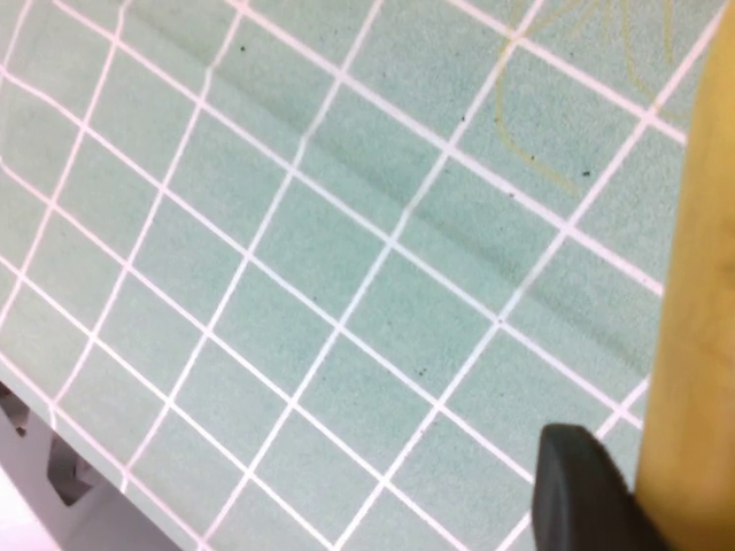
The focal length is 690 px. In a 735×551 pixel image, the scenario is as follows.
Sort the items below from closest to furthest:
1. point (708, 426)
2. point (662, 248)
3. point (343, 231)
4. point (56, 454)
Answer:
1. point (708, 426)
2. point (662, 248)
3. point (343, 231)
4. point (56, 454)

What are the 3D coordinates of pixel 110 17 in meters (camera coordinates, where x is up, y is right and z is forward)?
(0.112, -0.104, 0.287)

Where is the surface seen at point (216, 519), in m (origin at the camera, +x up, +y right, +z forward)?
(-0.100, -0.065, 0.307)

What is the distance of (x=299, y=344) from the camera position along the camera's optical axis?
0.902 ft

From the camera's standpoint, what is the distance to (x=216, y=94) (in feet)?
0.893

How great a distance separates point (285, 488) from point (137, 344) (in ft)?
0.300

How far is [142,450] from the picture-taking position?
0.318 meters

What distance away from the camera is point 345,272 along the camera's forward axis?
0.857 feet

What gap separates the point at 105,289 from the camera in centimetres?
31.2

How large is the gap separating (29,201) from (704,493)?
1.031 ft

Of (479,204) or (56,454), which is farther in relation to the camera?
(56,454)

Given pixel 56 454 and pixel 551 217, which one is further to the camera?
pixel 56 454

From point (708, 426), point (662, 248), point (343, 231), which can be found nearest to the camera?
point (708, 426)

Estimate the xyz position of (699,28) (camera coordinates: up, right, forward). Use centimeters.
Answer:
(7.6, 9.6, 20.1)

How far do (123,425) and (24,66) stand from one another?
166mm

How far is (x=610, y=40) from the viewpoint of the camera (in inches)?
8.33

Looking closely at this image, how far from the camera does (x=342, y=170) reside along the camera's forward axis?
25.5 centimetres

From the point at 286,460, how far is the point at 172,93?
0.156 meters

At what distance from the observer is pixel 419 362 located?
10.02 inches

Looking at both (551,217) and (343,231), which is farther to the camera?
(343,231)

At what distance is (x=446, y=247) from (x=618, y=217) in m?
0.057

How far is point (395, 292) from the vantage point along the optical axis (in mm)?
254

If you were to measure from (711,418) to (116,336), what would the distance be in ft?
0.905
